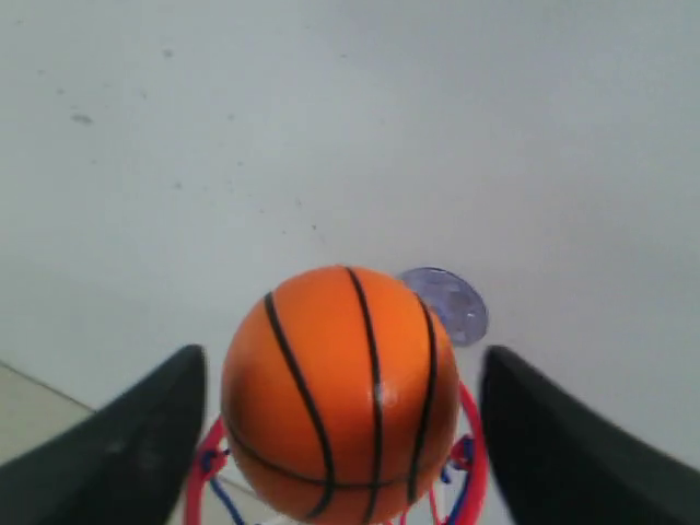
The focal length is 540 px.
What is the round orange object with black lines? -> It is a small toy basketball.
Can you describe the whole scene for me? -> An orange ball with black lines sits at a red hoop with a blue and red net, in front of a pale, speckled surface. A round, see-through disc that looks like a suction cup is on the surface behind it. Two dark, blurry gripper fingers reach in from the lower left and right.
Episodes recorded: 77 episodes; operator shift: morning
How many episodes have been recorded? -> 77 episodes
Depth-wise, how much farther is the bluish suction cup @ (451, 303) than the point at (126, 462)? Round it. Don't use digits. -> thirteen centimetres
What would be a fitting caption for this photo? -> A toy ball meets a little hoop against a pale backdrop.
Work out which of the point at (112, 68) and the point at (206, 508) is closer to the camera. -> the point at (112, 68)
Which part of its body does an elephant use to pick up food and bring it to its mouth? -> An elephant uses its trunk.
